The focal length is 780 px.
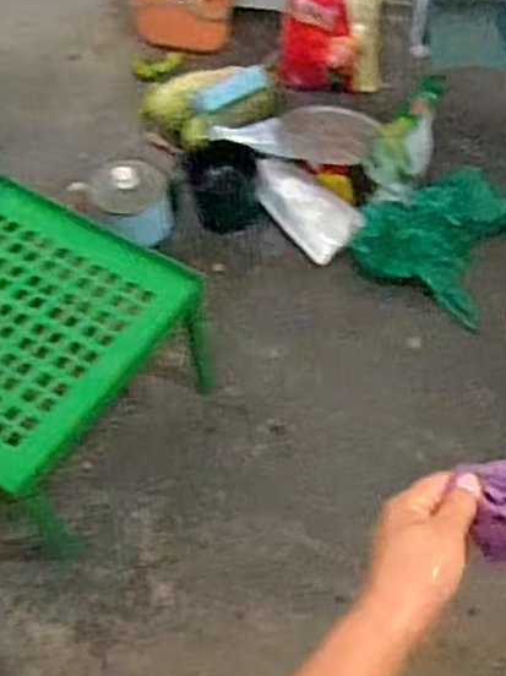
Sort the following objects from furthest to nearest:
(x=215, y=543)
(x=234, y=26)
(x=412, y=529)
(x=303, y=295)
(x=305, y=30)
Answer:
(x=234, y=26), (x=305, y=30), (x=303, y=295), (x=215, y=543), (x=412, y=529)

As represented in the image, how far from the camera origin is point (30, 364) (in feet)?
4.535

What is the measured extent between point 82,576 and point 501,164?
1416 millimetres

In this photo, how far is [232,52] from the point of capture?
2.394 metres

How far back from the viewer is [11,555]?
1452 mm

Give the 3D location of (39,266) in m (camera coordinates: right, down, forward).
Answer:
(-0.382, -0.121, 1.514)

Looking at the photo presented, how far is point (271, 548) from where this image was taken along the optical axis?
1.493m

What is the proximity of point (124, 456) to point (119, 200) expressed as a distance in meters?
0.681

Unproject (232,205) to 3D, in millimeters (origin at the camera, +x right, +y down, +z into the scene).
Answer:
(-42, -313, 1970)

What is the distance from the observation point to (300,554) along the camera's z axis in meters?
1.477

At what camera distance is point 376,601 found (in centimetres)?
41.7

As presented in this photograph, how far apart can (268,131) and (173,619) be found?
3.866ft

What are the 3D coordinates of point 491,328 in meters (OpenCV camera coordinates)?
(0.546, -0.019, 1.736)

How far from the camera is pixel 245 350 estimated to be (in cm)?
173.7

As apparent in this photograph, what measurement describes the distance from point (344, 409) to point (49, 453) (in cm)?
68.2

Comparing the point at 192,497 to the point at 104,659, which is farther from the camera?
the point at 192,497

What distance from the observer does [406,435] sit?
5.504ft

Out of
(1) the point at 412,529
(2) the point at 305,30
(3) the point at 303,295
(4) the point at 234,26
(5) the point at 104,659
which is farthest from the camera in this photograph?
(4) the point at 234,26

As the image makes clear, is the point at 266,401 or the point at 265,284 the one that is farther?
the point at 265,284

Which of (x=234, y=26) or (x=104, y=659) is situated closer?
(x=104, y=659)

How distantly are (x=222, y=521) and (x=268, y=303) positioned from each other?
1.721ft

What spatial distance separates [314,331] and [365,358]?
0.136 metres

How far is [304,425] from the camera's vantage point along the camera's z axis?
168.3 cm
